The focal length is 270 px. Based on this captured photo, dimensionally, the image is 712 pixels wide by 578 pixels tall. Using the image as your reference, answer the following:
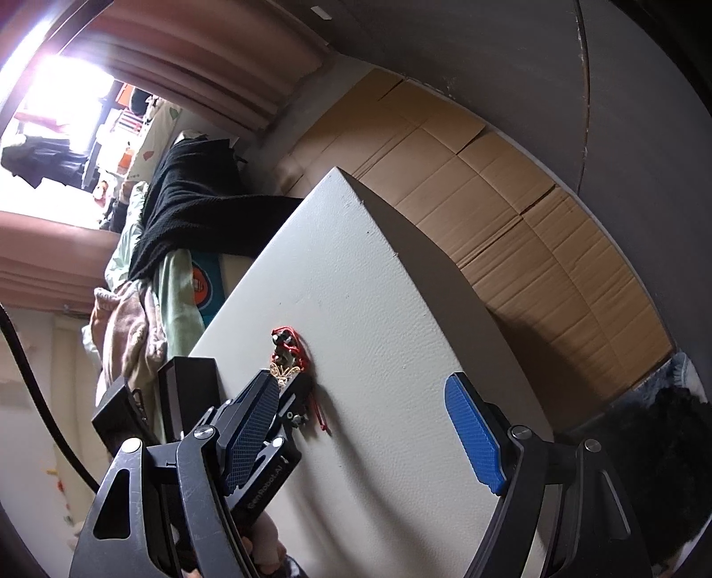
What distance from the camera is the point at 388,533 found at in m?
0.15

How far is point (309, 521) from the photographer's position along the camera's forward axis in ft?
0.63

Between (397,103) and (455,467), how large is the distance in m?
0.99

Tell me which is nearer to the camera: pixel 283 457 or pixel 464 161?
pixel 283 457

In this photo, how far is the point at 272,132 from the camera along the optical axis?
46.87 inches

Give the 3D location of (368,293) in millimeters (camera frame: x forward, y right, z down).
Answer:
(182, 6, -8)

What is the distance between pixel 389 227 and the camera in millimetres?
203

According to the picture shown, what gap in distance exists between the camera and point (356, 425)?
0.579 ft

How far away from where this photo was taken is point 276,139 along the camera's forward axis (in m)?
1.15

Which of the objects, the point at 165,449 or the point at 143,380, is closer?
the point at 165,449

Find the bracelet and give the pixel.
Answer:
[289,360]

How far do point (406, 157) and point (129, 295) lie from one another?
84.3 cm

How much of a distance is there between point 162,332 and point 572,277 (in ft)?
2.85

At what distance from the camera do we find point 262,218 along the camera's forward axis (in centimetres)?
80.7

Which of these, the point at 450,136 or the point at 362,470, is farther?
the point at 450,136

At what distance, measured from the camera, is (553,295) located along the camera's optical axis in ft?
1.46

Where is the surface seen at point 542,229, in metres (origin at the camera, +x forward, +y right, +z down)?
(0.469, 0.383, -0.160)

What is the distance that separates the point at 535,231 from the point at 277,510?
2.102 feet
